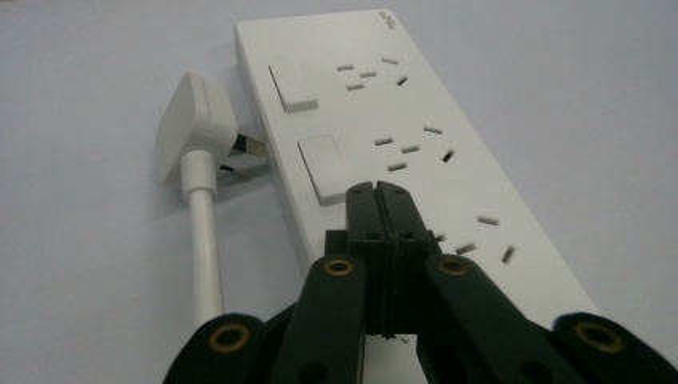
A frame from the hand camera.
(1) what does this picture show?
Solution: it shows a closed black gripper in front of a white power strip and a white plug on a plain, light-coloured surface.
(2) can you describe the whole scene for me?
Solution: a white power strip with slotted sockets and square switches lies on a plain pale surface, with a white plug and its cable to the left of it. the black gripper's jaws are closed together in the foreground, covering part of the strip.
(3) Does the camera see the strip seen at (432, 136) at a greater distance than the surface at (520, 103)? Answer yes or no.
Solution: No
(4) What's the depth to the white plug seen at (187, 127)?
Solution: 12 centimetres
